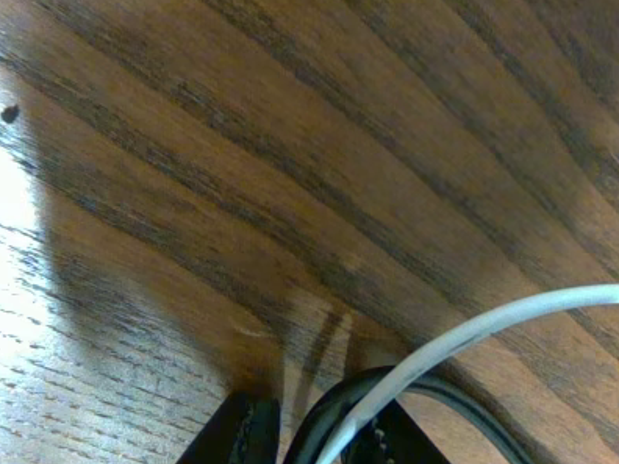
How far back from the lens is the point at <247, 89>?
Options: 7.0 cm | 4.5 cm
7.0 cm
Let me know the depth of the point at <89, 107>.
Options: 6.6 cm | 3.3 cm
6.6 cm
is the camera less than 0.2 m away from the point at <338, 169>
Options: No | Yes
Yes
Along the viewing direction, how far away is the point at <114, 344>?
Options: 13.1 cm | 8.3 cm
8.3 cm
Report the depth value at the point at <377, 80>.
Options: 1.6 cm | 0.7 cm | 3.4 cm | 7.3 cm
7.3 cm
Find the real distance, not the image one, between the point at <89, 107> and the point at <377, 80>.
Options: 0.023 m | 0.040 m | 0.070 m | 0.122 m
0.040 m
